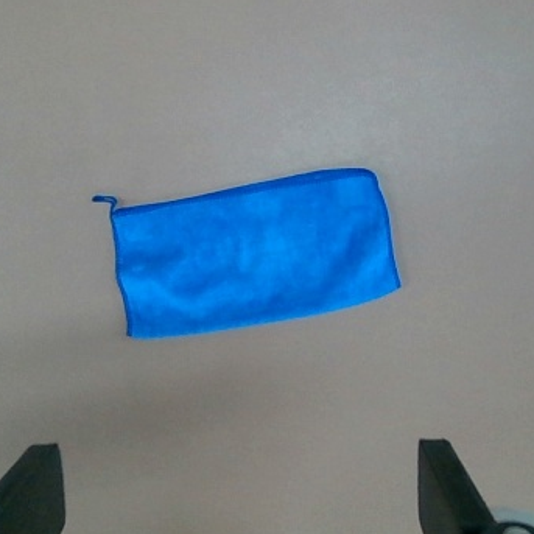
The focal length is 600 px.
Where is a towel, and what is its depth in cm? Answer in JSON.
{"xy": [254, 273], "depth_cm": 64.6}
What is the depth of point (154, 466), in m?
0.65
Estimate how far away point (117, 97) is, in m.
0.64
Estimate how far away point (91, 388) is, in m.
0.65
